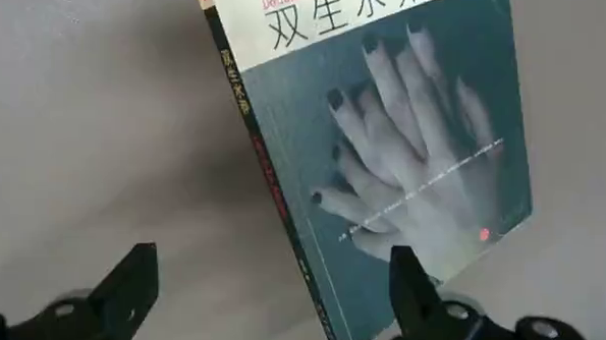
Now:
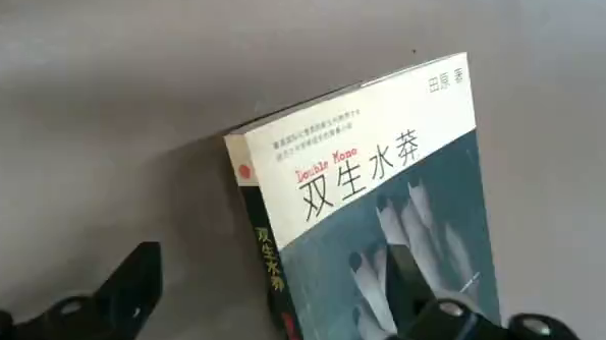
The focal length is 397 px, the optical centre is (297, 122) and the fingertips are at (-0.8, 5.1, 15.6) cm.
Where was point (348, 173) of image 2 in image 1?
[326, 7]
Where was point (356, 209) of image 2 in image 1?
[336, 45]
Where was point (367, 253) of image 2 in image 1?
[350, 94]
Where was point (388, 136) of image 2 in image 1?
out of view
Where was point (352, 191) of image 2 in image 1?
[332, 27]
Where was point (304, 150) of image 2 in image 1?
out of view
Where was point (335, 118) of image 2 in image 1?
out of view
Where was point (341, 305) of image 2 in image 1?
[317, 139]
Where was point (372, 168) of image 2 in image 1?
[357, 4]
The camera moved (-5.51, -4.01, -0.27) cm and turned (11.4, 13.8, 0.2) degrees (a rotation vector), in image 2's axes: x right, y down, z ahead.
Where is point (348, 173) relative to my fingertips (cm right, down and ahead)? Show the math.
In image 1: (326, 7)
Lens distortion: small
With the camera's turn undone = (326, 7) rotated by (-11.4, -13.8, -0.2) degrees = (230, 89)
Shift in x = 230 - 348 = -118 px
Pixels from centre = 230 - 297 = -67 px
Depth = (focal length * move right - pixels from centre * move ahead) / shift = (397 * (-5.51) - (-67) * (-0.27)) / (-118) = (-2187.47 - 18.09) / (-118) = -2205.56 / (-118) = 18.7 cm
Right of the camera = (x - centre x) * depth / focal length = (348 - 297) * 18.7 / 397 = 2.4 cm
Down from the camera = (y - centre y) * depth / focal length = (173 - 122) * 18.7 / 397 = 2.4 cm
From the fingertips = (right, down, depth) - fingertips = (2.4, 2.4, 18.7) - (-0.8, 5.1, 15.6) = (3.2, -2.7, 3.1) cm
Between the fingers? no
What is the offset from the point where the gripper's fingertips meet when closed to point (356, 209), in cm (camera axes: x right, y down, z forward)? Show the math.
In image 1: (336, 45)
Lens distortion: small
With the camera's turn undone = (336, 45) rotated by (-11.4, -13.8, -0.2) degrees = (240, 125)
Shift in x = 240 - 356 = -116 px
Pixels from centre = 240 - 297 = -57 px
Depth = (focal length * move right - pixels from centre * move ahead) / shift = (397 * (-5.51) - (-57) * (-0.27)) / (-116) = (-2187.47 - 15.39) / (-116) = -2202.86 / (-116) = 19.0 cm
Right of the camera = (x - centre x) * depth / focal length = (356 - 297) * 19.0 / 397 = 2.8 cm
Down from the camera = (y - centre y) * depth / focal length = (209 - 122) * 19.0 / 397 = 4.2 cm
From the fingertips = (right, down, depth) - fingertips = (2.8, 4.2, 19.0) - (-0.8, 5.1, 15.6) = (3.6, -0.9, 3.4) cm
Between the fingers? no
